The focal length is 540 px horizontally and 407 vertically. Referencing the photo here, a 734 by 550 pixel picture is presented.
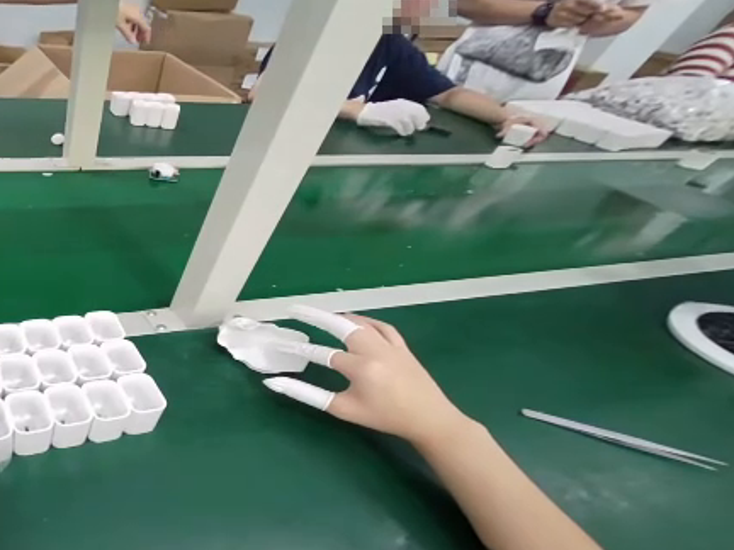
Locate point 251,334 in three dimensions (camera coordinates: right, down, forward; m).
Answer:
(-0.088, 0.066, 0.472)

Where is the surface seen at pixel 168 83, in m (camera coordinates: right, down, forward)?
(-0.531, -0.743, 1.564)

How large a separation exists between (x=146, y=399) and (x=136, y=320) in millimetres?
144

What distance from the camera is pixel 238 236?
16.94 inches

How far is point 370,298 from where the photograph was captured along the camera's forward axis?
23.44 inches

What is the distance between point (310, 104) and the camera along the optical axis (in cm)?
36.6

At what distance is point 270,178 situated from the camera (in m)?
0.398

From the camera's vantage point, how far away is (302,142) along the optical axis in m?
0.387

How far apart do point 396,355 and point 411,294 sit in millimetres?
188

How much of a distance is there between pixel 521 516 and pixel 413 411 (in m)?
0.099

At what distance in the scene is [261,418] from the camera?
17.37 inches

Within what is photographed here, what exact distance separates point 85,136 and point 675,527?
0.792 m

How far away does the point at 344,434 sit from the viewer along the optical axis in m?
0.465

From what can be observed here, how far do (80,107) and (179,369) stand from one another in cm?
50.3

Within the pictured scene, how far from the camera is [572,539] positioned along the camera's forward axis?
1.337 ft

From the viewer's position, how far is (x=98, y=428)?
35.0cm

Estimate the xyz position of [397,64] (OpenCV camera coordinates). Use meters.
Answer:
(0.053, -0.697, 1.615)
